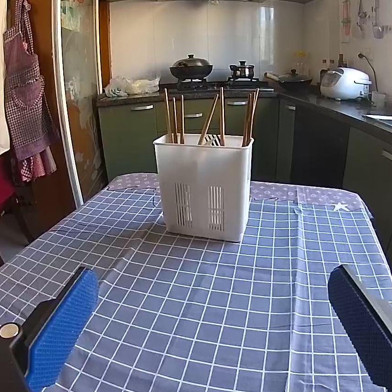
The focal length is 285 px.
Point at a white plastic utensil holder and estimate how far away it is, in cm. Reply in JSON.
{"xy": [204, 187], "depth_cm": 42.1}
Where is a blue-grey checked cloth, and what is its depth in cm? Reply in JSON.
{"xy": [221, 304], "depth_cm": 33.2}
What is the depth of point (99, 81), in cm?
188.0
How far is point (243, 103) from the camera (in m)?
1.897
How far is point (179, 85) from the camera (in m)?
2.032
